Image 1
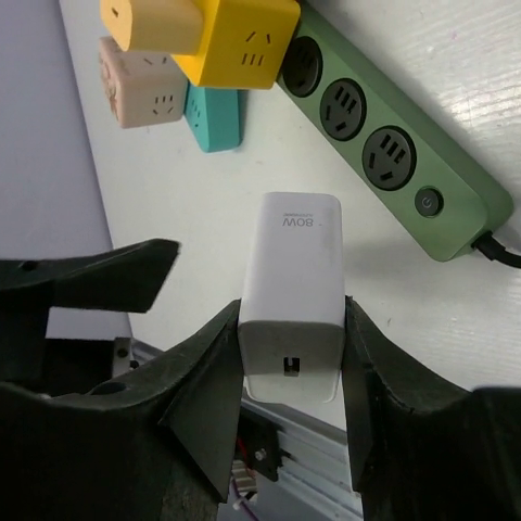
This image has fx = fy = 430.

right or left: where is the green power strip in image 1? right
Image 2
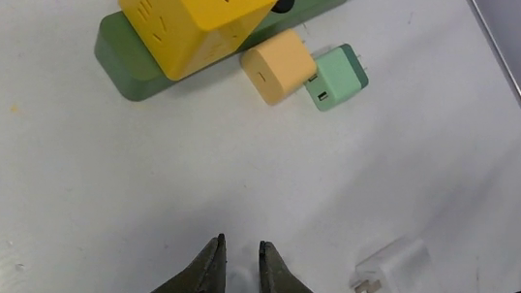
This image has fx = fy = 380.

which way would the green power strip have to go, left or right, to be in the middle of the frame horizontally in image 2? right
